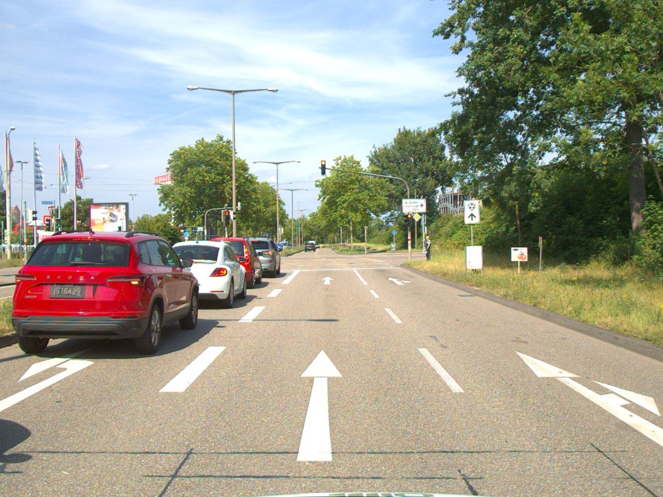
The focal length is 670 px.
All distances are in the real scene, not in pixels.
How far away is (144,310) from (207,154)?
232 ft

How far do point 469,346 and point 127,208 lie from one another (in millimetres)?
59530

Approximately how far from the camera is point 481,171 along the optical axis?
32.6 metres

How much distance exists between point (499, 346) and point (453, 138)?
20.5 metres

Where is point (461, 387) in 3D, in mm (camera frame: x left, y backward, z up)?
(-1371, -7011, -1392)

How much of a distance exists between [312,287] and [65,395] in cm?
1612

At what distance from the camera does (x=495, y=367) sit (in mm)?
8191

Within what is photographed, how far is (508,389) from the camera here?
22.9ft

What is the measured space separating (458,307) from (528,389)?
360 inches

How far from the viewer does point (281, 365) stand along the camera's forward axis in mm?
8481

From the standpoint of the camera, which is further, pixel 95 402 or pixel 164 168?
pixel 164 168

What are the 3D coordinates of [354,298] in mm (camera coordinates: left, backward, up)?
(-634, -18258, -1303)

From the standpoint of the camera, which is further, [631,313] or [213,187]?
[213,187]

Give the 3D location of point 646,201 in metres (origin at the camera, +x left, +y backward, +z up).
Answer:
(-12.50, -26.33, 1.76)

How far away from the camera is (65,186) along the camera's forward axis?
246 feet

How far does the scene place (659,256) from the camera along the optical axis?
20393 mm

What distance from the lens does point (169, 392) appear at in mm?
6776

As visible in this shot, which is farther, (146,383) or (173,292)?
(173,292)

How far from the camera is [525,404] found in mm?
6477

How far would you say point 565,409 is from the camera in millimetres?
6125

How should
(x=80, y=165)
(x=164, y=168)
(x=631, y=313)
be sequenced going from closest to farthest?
(x=631, y=313), (x=80, y=165), (x=164, y=168)

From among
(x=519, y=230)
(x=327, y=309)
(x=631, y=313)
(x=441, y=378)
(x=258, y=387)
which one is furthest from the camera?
(x=519, y=230)

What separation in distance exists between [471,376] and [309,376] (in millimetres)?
1878
